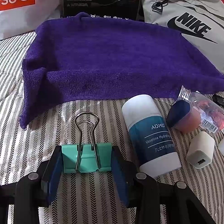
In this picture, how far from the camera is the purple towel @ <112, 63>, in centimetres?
20.5
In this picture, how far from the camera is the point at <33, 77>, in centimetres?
10.8
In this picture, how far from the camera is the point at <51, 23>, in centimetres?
23.1
